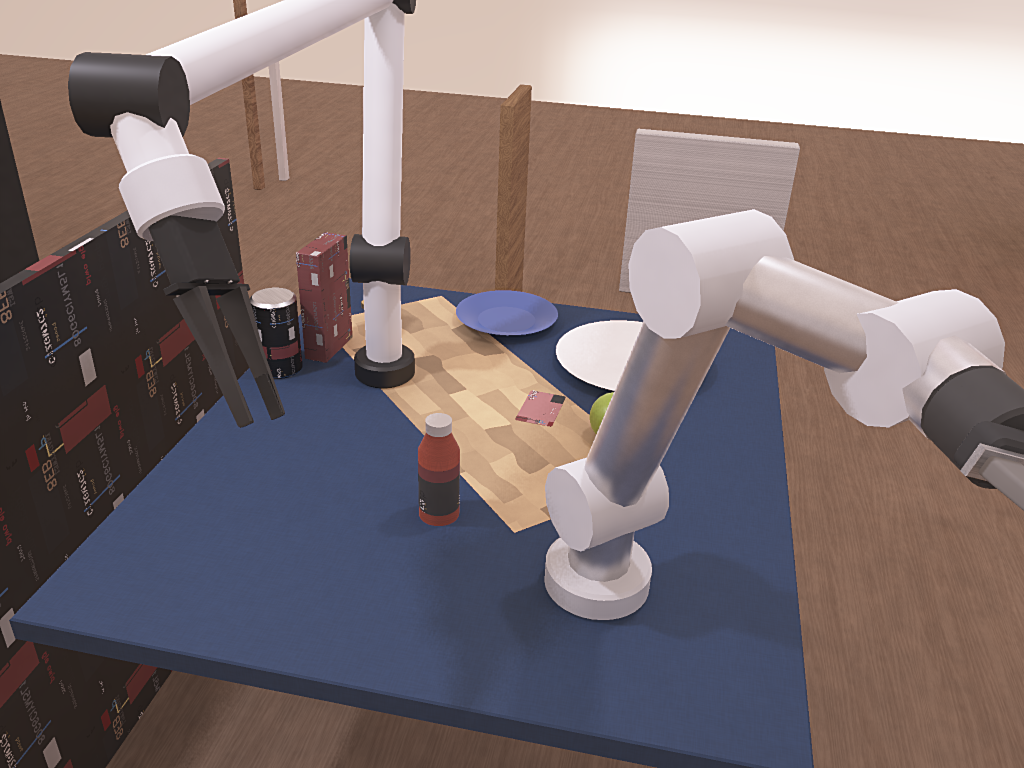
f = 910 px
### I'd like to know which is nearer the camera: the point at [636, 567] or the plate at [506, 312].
point at [636, 567]

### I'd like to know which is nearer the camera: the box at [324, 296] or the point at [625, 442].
point at [625, 442]

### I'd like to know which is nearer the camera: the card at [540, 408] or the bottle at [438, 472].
bottle

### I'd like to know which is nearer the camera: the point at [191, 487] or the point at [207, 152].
point at [191, 487]

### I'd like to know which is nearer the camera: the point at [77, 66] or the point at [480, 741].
point at [77, 66]

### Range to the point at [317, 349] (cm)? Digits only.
138

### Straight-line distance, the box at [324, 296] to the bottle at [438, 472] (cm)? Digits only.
44

